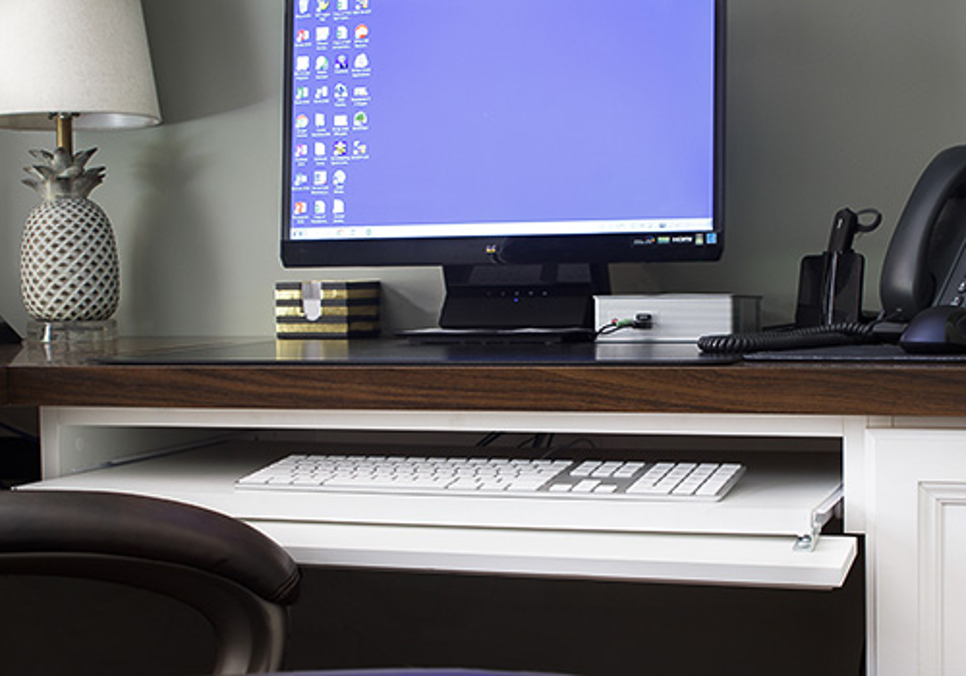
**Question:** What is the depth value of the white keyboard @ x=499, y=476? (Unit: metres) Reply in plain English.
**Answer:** Looking through the camera, the white keyboard @ x=499, y=476 is about 1.511 metres away.

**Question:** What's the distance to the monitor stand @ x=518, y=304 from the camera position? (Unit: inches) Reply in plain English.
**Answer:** Relative to the camera, the monitor stand @ x=518, y=304 sits at a depth of 75.4 inches.

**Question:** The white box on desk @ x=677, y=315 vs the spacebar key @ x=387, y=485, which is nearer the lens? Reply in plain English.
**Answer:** Comparing the white box on desk @ x=677, y=315 and the spacebar key @ x=387, y=485, the smaller distance from the camera belongs to the spacebar key.

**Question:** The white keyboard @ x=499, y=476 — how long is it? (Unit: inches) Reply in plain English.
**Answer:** The longest visible dimension of the white keyboard @ x=499, y=476 is 16.5 inches.

